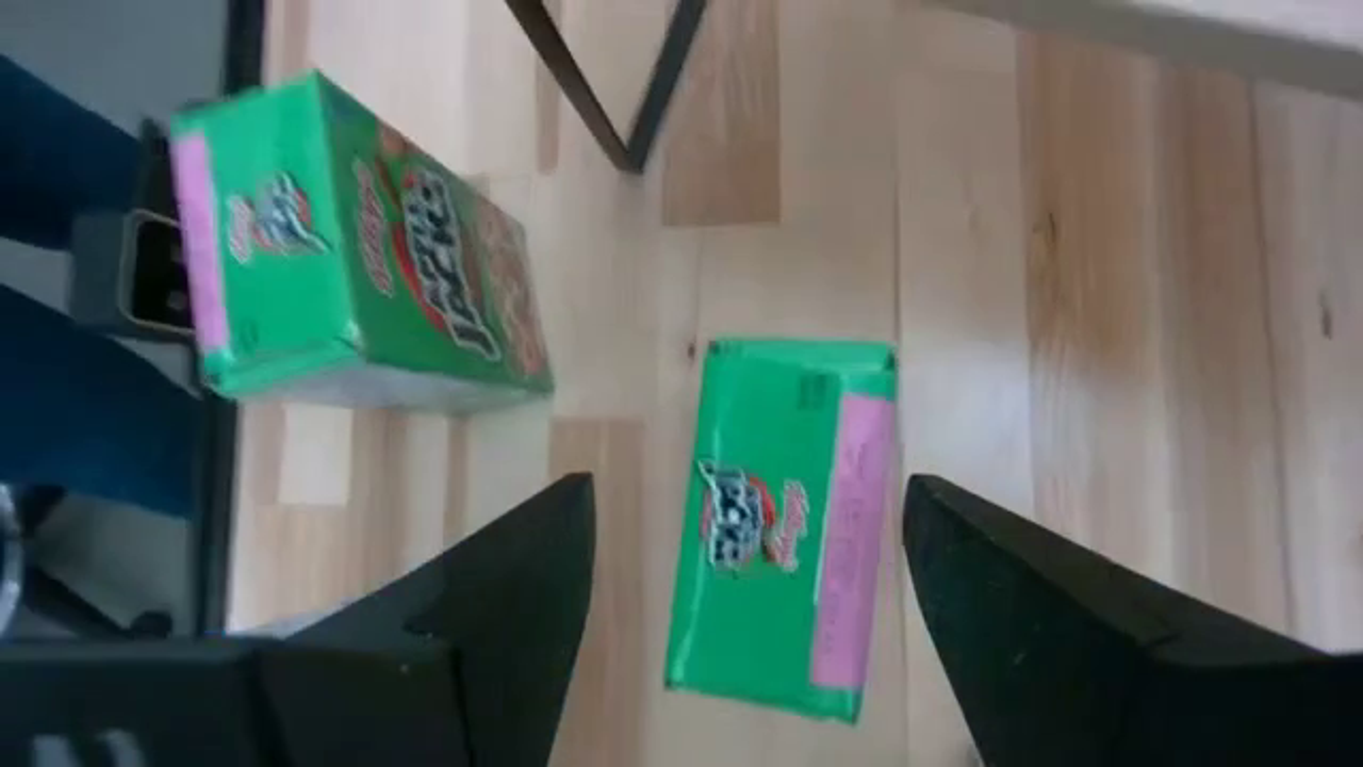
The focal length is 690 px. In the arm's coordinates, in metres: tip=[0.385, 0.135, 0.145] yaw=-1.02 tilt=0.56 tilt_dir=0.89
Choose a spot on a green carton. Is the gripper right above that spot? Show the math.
Green carton: pixel (780, 544)
Going straight down, the gripper lands at: (764, 503)
Error right in the picture: about 0.002 m
Error up in the picture: about -0.007 m
Picture right, in the arm's axes = (cos(yaw), sin(yaw)) = (cos(-1.02), sin(-1.02)) = (0.523, -0.852)
Picture up, in the arm's axes = (-sin(yaw), cos(yaw)) = (0.852, 0.523)
Move = error right * picture right + error up * picture up = 0.002 * (0.523, -0.852) + (-0.007) * (0.852, 0.523) = (-0.005, -0.005) m
Goal = tip + move = (0.385, 0.135) + (-0.005, -0.005) = (0.380, 0.130) m
Distance to move = sqrt((-0.005)^2 + (-0.005)^2) = 0.007 m
Lined up (within 0.02 m)? 0.007 < 0.02, so yes
